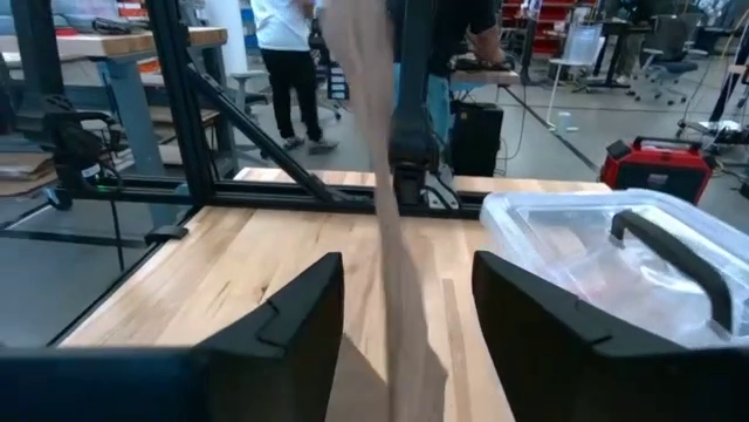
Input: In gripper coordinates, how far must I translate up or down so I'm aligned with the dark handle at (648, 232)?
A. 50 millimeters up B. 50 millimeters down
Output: B. 50 millimeters down
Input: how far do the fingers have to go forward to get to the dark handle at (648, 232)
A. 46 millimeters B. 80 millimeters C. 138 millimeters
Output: C. 138 millimeters
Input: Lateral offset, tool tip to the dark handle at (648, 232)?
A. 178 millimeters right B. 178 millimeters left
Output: A. 178 millimeters right
